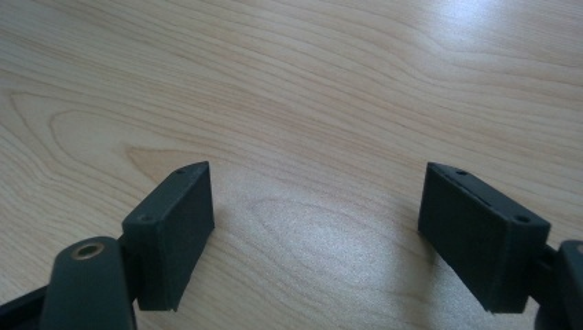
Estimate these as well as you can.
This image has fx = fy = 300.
How do the surface at 189,289 and the surface at 539,164 compare, which is closer to the camera? Reply in plain English.

It looks like the surface at 189,289 is nearer.

From the camera's point of view, is the surface at 183,87 more than 60 millimeters away? True or false?

true

What is the Euclidean distance between the surface at 293,283 and the surface at 501,157? Reply in plain English.

Around 97 millimeters.

Estimate the distance between the camera and the surface at 293,283. Reply in plain English.

It's roughly 95 millimeters from the lens.

I'd like to know which is nearer the camera: the surface at 501,157 or the surface at 415,301. Reply in plain English.

The surface at 415,301.

